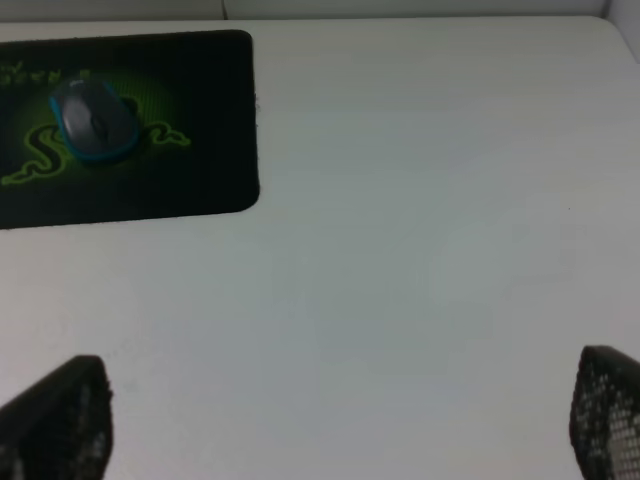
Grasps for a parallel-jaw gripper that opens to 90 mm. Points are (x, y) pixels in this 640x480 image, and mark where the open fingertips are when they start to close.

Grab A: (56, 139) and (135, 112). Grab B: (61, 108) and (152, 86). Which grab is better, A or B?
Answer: A

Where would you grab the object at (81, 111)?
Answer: [[51, 140], [146, 113]]

